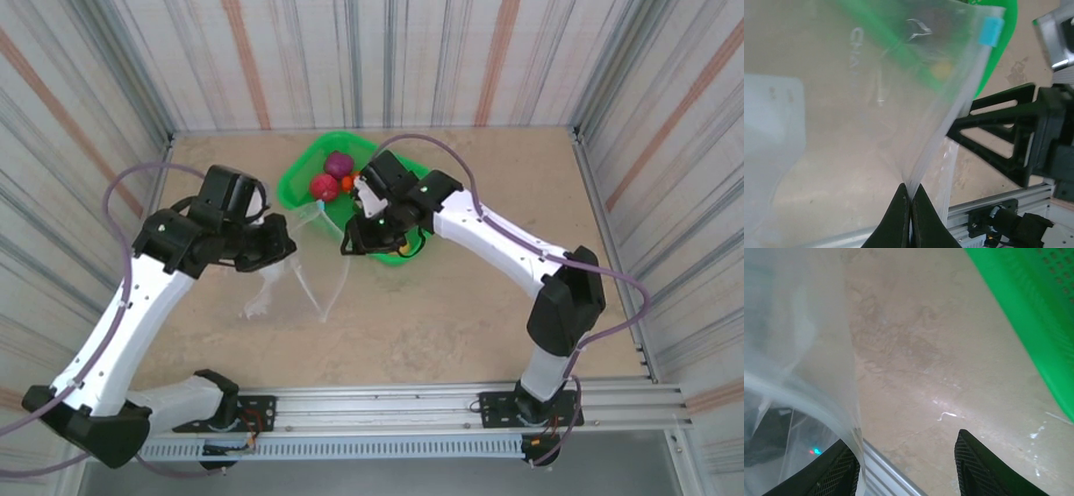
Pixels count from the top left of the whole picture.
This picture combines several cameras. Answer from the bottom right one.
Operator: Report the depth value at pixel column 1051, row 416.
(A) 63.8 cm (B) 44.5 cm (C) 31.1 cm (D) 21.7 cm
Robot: (D)
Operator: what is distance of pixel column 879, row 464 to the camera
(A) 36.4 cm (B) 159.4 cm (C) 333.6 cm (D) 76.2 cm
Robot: (A)
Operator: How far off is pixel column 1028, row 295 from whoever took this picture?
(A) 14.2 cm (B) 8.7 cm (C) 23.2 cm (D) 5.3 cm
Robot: (A)
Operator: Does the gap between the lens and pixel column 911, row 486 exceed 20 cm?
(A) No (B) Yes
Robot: (B)
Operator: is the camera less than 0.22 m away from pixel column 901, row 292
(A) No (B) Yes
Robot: (A)
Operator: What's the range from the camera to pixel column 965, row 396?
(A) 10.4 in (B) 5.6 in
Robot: (A)
